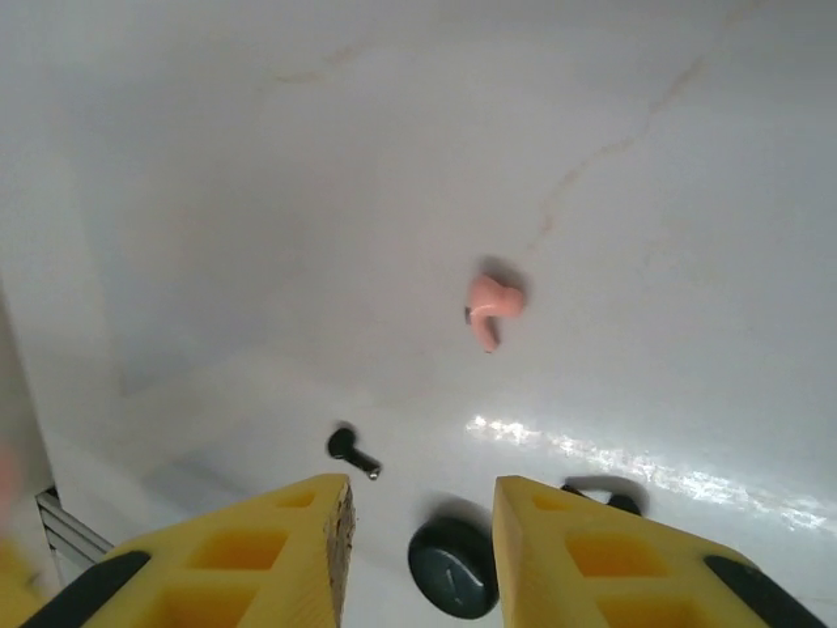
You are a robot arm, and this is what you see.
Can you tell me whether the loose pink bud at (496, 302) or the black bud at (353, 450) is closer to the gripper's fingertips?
the loose pink bud

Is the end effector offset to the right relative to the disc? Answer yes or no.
no

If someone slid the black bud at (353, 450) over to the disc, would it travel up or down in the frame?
down

